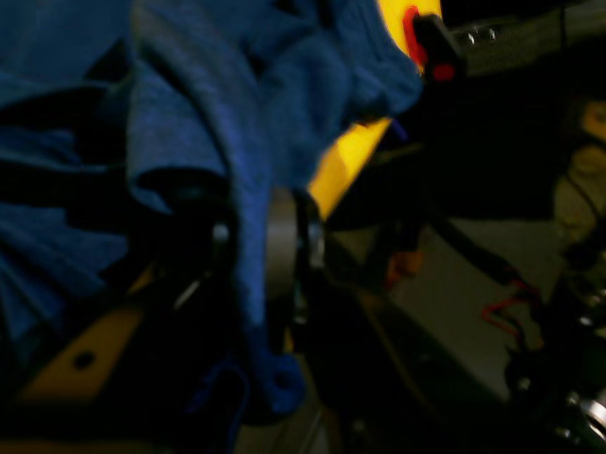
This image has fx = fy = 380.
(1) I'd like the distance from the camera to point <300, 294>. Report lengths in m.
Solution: 0.097 meters
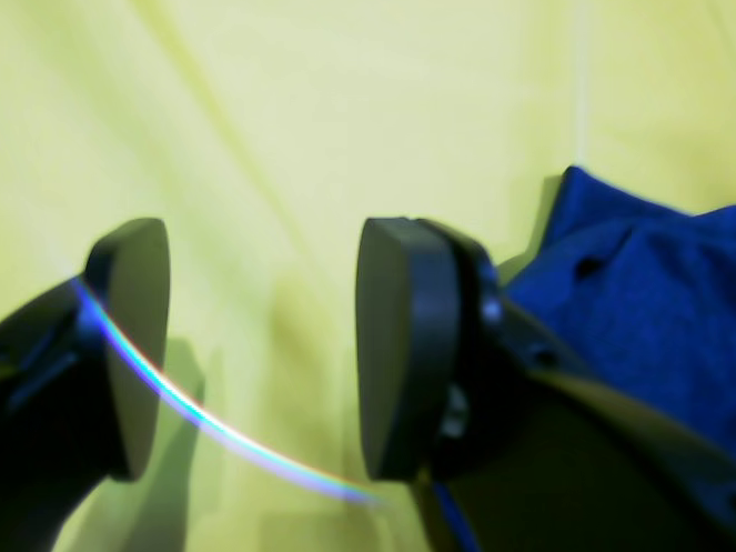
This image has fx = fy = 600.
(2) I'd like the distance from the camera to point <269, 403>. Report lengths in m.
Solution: 0.192 meters
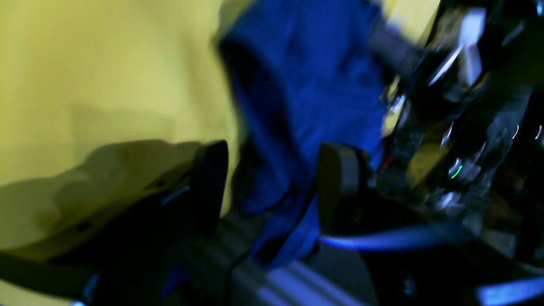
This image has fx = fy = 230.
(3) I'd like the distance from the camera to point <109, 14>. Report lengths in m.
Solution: 0.097 meters
